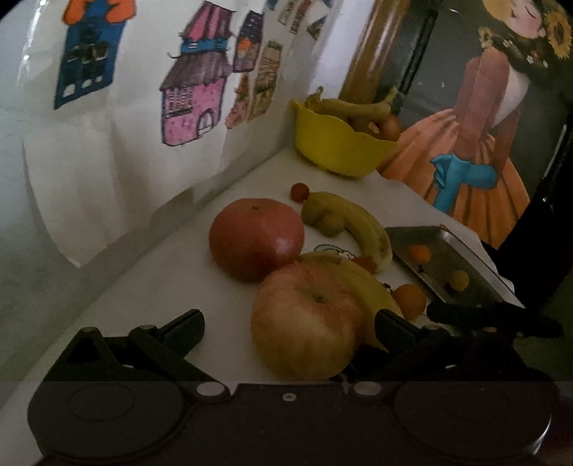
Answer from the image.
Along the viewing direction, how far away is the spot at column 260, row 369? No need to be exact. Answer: Roughly 15 centimetres
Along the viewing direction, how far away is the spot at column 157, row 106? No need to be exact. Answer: Roughly 14 centimetres
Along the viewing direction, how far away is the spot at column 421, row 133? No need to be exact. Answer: Roughly 71 centimetres
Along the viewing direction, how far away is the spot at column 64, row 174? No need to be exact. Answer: Roughly 9 centimetres
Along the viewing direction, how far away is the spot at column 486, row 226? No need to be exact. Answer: Roughly 79 centimetres
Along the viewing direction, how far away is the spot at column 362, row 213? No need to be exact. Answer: Roughly 31 centimetres
